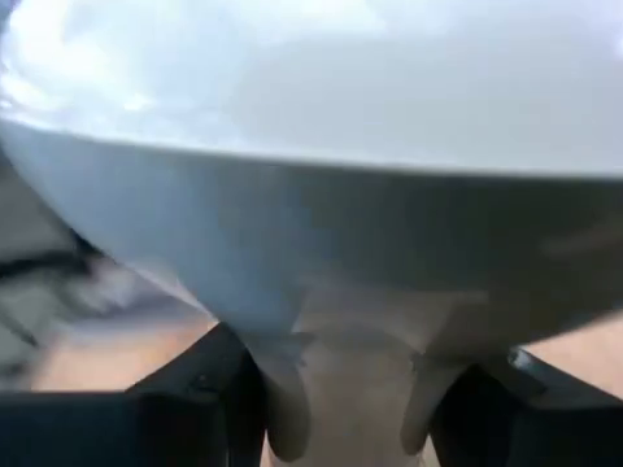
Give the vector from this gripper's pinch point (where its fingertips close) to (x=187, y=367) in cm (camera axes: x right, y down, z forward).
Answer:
(-2.8, 0.2, -4.4)

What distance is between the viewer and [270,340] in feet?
0.218

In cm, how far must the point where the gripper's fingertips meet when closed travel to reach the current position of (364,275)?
5.9

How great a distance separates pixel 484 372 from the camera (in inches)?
2.71

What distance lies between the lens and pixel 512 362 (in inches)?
2.74

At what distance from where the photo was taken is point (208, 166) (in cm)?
4.7

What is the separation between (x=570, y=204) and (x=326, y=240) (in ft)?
0.088

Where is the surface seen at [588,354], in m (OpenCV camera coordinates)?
(0.212, 0.093, 0.322)

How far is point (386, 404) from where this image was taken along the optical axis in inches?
2.80

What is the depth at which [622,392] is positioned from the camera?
0.940 feet

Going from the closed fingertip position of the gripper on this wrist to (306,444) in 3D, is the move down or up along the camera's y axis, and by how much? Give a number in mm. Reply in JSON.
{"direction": "down", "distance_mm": 20}

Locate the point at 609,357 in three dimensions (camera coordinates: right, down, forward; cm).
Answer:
(22.3, 9.3, 31.5)

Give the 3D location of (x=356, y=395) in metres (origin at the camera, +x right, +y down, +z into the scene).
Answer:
(0.007, 0.027, 0.070)

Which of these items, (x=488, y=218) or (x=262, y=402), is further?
(x=262, y=402)

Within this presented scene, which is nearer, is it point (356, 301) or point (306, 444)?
point (356, 301)

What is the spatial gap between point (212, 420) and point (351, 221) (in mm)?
30

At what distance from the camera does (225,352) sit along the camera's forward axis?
0.231 feet

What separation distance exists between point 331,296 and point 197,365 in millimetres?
26

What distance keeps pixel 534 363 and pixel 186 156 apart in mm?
64

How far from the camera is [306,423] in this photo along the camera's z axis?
76 mm

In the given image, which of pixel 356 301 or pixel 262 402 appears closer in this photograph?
pixel 356 301

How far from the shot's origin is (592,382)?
29.8 cm

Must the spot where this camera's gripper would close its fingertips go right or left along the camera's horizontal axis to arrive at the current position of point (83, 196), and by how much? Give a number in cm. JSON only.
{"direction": "left", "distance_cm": 3.9}

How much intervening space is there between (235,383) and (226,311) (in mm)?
11

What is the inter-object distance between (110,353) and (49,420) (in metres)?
0.475
